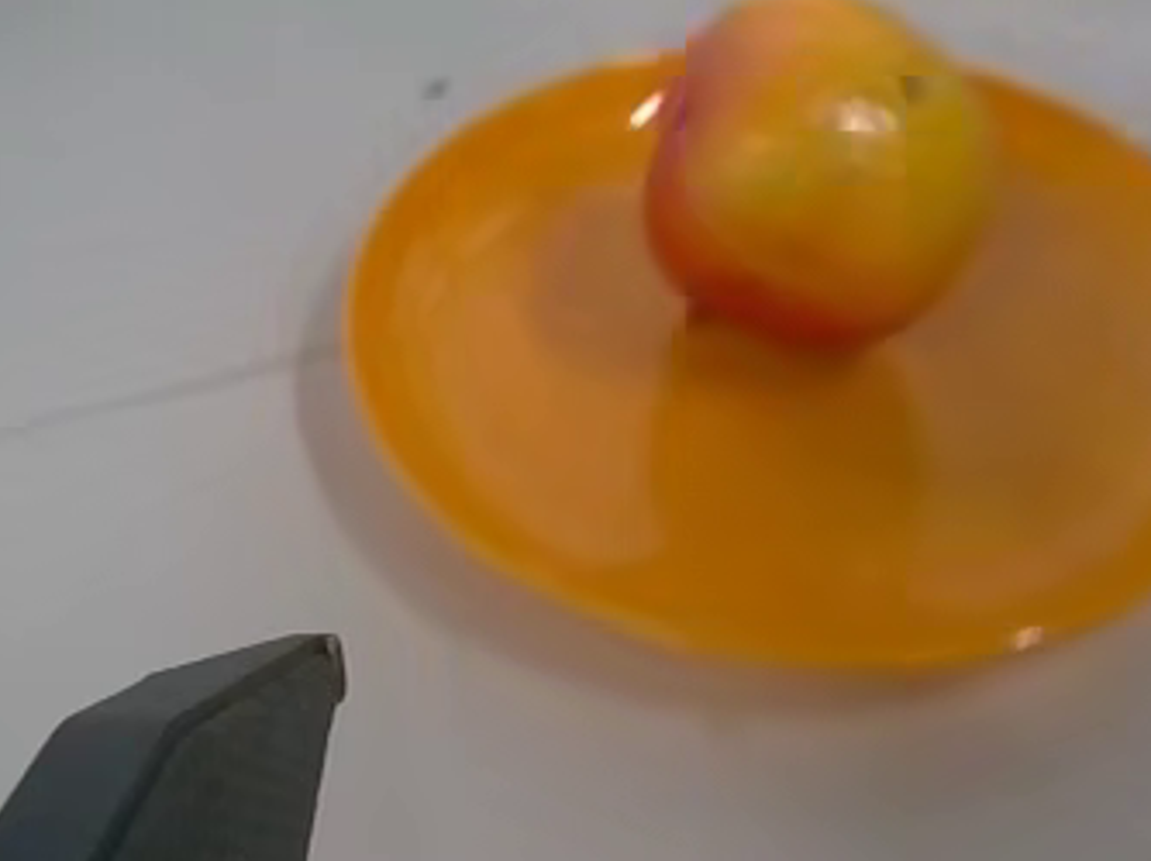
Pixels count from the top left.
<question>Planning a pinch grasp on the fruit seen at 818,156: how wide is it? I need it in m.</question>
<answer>Roughly 0.070 meters.</answer>
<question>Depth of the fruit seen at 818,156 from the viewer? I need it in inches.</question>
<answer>Its depth is about 10.2 inches.</answer>
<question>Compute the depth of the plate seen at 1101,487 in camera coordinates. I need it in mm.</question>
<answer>274 millimeters from the camera.</answer>
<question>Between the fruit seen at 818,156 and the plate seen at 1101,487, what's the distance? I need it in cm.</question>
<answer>The distance is about 8.6 centimeters.</answer>
